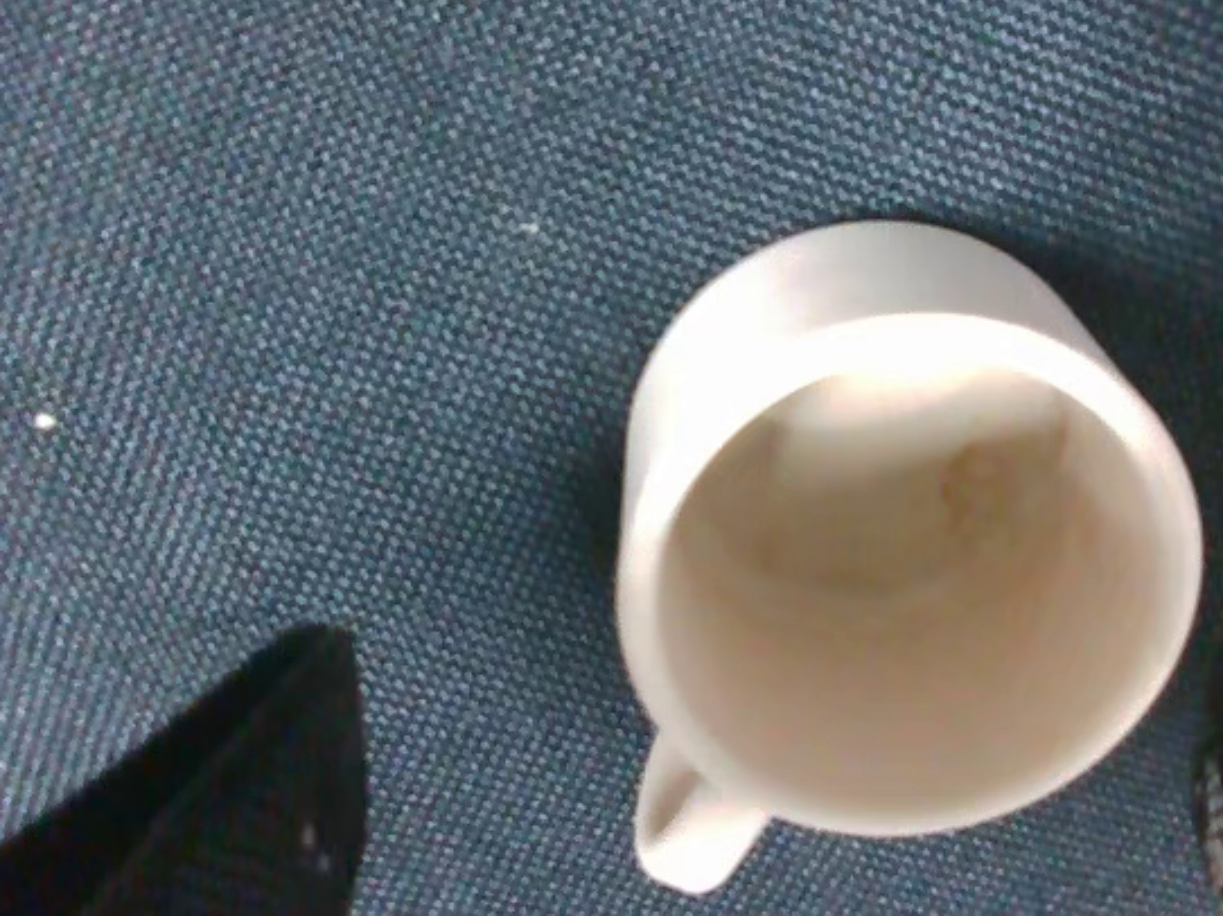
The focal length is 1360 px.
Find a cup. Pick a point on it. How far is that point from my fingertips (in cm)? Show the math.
Where the fingertips would meet: pixel (771, 716), depth ≈ 12.4 cm
Cup: pixel (910, 565), depth ≈ 16.1 cm
Forward = object depth - fingertip depth = 16.1 - 12.4 = 3.7 cm
Right of the fingertips ≈ 1.7 cm
Down from the fingertips ≈ -0.9 cm
Total distance = sqrt(forward^2 + right^2 + down^2) = sqrt(3.7^2 + 1.7^2 + (-0.9)^2) = 4.2 cm
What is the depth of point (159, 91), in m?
0.143
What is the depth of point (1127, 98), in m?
0.148
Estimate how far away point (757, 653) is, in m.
0.147
